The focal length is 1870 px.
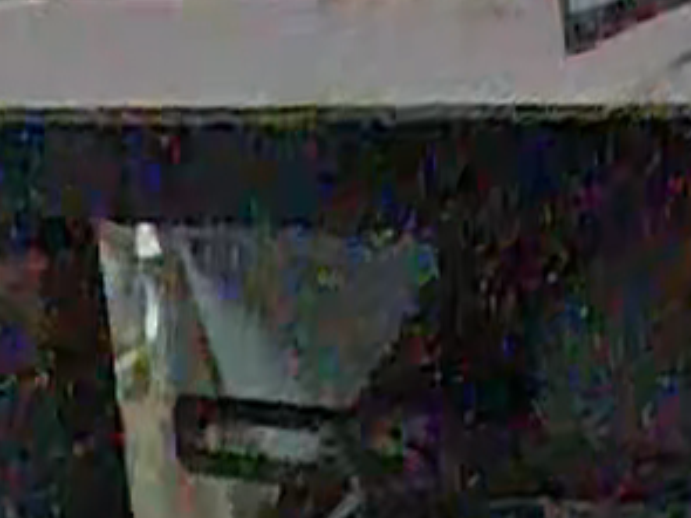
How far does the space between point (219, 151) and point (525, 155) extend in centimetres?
6.9

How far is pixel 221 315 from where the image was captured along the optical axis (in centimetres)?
48.0

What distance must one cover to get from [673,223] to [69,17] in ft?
0.518

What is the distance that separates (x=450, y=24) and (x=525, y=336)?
164 mm

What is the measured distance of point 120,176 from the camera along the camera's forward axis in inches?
15.90

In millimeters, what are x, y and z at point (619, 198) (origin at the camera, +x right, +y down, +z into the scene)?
(63, -14, 445)

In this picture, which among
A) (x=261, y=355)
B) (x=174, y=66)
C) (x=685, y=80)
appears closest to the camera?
(x=685, y=80)

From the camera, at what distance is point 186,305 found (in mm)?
475

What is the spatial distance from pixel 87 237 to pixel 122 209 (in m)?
0.031

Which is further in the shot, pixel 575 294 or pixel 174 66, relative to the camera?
pixel 575 294

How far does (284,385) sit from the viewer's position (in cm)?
50.8

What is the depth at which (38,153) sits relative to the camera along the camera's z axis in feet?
1.350

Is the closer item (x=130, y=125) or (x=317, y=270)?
(x=130, y=125)

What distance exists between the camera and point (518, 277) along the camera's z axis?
480mm

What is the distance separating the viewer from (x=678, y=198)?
43.9 centimetres

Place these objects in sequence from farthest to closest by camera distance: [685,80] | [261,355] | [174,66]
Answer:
[261,355], [174,66], [685,80]

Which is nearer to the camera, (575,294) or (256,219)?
(256,219)

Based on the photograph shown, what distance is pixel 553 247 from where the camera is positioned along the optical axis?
0.471m

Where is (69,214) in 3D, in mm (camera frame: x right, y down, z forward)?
(-65, -11, 440)

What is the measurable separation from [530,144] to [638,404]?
0.607 ft

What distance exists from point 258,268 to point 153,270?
3.1cm

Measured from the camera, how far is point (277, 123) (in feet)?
1.262

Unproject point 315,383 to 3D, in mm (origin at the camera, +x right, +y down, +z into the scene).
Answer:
(-8, 34, 508)
